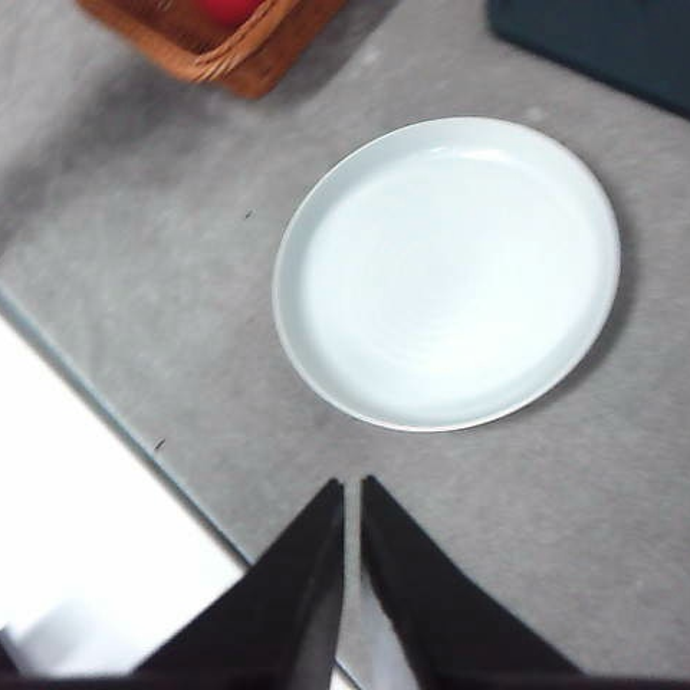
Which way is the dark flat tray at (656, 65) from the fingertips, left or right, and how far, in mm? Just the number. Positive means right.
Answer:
168
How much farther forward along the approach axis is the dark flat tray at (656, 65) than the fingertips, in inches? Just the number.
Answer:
11.2
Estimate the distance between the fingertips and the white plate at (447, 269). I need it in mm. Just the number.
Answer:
253
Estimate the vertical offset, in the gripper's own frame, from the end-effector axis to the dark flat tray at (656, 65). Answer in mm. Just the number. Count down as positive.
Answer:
-85
